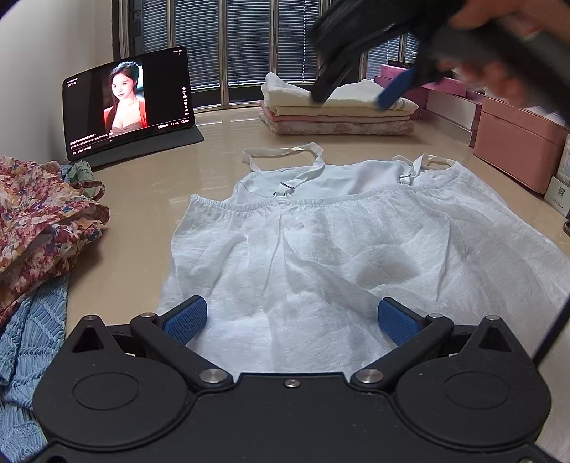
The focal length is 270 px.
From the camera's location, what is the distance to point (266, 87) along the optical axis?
0.434 metres

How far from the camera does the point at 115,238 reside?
20.5 centimetres

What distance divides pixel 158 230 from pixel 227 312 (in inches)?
4.62

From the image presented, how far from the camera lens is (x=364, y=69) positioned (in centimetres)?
64.3

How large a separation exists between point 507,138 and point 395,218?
349 millimetres

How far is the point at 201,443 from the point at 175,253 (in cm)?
14.3

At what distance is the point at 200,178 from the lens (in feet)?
0.973

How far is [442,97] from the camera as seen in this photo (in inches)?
20.26

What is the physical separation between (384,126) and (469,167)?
170 mm

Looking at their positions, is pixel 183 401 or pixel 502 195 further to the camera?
pixel 502 195

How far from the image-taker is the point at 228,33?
0.514 m

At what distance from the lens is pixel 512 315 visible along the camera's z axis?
0.140 m

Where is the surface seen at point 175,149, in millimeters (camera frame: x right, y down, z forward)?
(-189, -139, 387)

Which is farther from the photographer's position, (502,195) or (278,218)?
(502,195)

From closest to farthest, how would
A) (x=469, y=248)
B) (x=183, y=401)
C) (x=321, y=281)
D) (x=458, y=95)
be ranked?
(x=183, y=401)
(x=321, y=281)
(x=469, y=248)
(x=458, y=95)

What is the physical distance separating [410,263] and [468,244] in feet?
0.228

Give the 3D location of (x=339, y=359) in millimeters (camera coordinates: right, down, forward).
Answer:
(23, 60, 115)

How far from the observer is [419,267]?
17.2 cm

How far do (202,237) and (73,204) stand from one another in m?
0.135

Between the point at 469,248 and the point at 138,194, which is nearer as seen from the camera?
the point at 469,248

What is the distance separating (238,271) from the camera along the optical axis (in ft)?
0.536

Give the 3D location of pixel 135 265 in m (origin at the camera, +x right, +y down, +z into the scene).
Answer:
(-0.122, 0.025, 0.181)

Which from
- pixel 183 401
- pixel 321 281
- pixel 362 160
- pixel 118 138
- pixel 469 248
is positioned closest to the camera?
pixel 183 401
